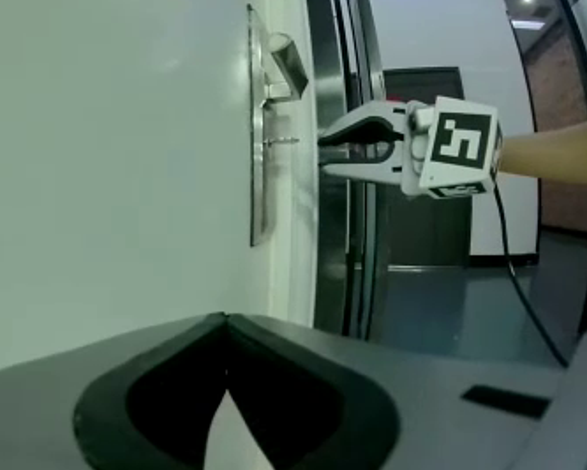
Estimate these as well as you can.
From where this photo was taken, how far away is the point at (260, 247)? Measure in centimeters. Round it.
The camera sees the point at (260, 247) at a depth of 36 cm.
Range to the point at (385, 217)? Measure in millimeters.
The distance between the lens and the point at (385, 217) is 700 mm.
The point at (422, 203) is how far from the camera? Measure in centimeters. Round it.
Relative to the camera, the point at (422, 203) sits at a depth of 304 cm.
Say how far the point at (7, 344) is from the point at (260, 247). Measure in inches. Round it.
Going straight from the point at (7, 344) to the point at (260, 247) covers 12 in.
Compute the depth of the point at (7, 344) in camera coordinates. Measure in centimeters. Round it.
In camera coordinates, the point at (7, 344) has a depth of 7 cm.
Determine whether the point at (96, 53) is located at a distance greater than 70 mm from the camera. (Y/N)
Y.
